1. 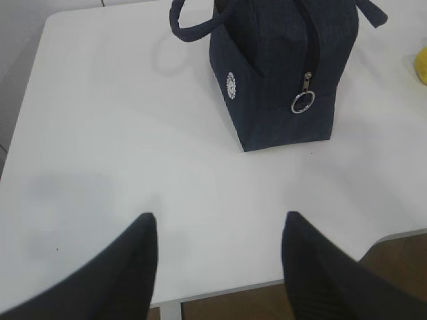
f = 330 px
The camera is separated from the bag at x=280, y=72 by thirty-five centimetres.
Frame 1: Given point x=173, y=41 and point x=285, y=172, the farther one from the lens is point x=173, y=41.
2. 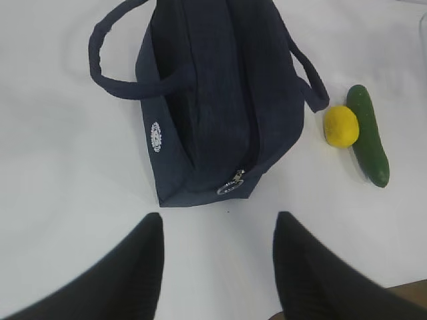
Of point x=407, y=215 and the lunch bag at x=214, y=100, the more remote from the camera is point x=407, y=215.
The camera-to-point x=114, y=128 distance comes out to forty-five centimetres.
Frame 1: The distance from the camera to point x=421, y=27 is sixty-one centimetres.
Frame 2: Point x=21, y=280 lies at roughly thirty-six centimetres from the camera.
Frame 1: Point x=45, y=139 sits forty-nine centimetres from the camera.
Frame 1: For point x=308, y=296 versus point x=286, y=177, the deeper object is point x=286, y=177.
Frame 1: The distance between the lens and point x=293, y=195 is forty-two centimetres.
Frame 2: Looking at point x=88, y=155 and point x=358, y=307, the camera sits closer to point x=358, y=307.
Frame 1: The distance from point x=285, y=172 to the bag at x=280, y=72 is fourteen centimetres.
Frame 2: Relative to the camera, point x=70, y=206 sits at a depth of forty centimetres.
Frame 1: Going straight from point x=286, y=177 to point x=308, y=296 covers thirty-five centimetres.
